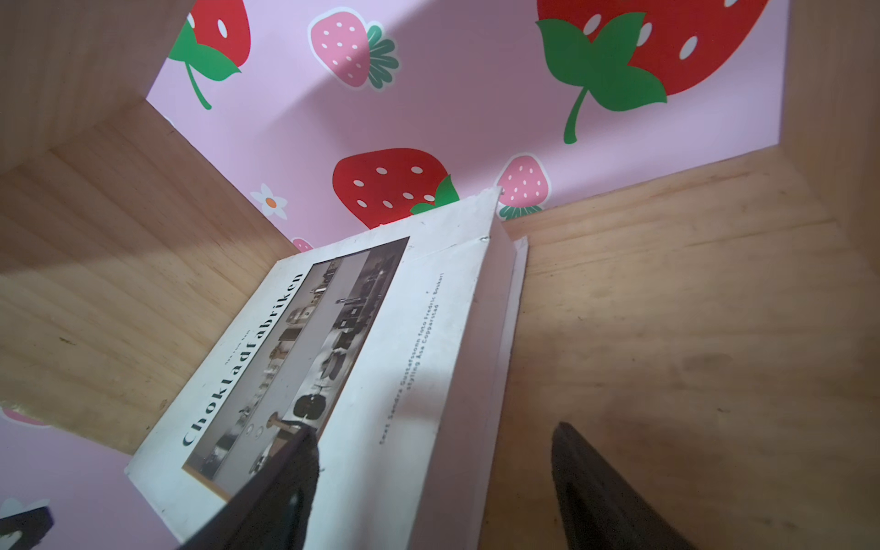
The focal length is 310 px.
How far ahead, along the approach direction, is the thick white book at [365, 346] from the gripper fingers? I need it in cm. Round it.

approximately 6 centimetres

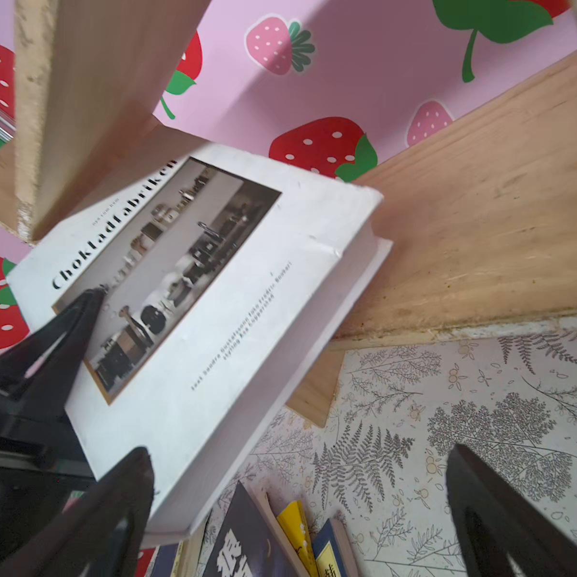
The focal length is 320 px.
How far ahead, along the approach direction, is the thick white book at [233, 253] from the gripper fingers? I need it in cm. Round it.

approximately 12 centimetres

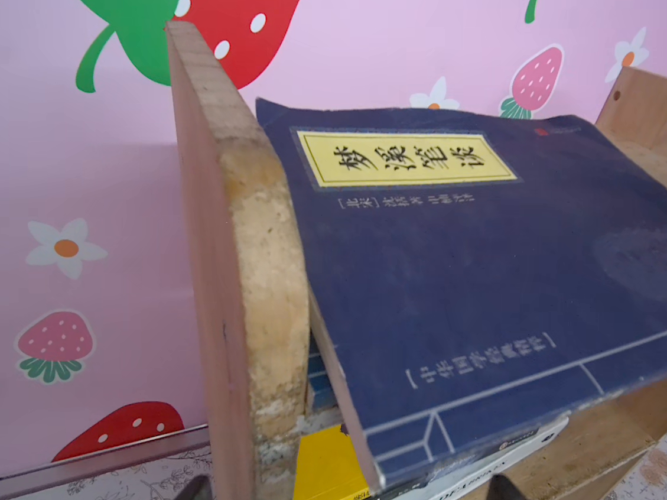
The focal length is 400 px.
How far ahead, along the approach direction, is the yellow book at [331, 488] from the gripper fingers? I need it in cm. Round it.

approximately 10 centimetres

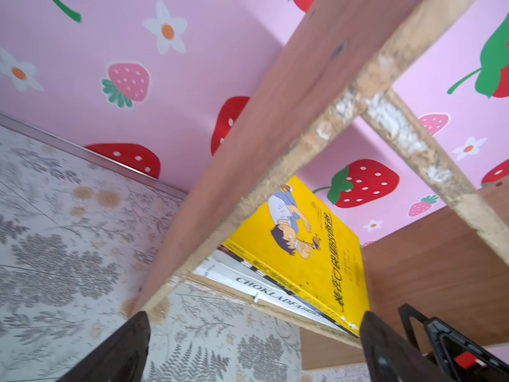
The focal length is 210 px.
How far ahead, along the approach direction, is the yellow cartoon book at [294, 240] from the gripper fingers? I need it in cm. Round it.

approximately 13 centimetres

